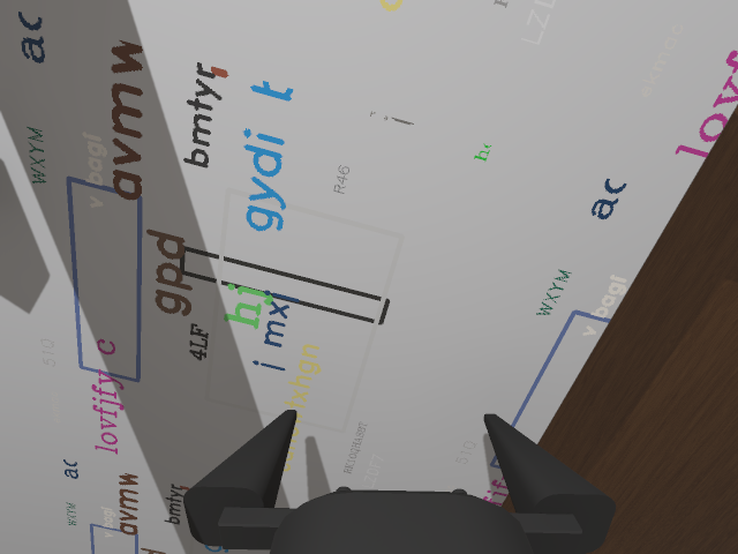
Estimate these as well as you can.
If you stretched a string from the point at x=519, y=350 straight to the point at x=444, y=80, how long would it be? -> 11.6 cm
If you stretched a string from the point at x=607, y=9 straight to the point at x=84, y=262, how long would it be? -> 22.1 cm
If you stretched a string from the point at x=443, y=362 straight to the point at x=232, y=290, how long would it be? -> 10.2 cm
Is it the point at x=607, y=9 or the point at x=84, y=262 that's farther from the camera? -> the point at x=84, y=262
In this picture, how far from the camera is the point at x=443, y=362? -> 15.6 cm
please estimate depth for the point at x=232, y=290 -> 14.8 cm
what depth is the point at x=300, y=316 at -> 15.1 cm
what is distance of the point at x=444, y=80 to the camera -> 11.5 cm
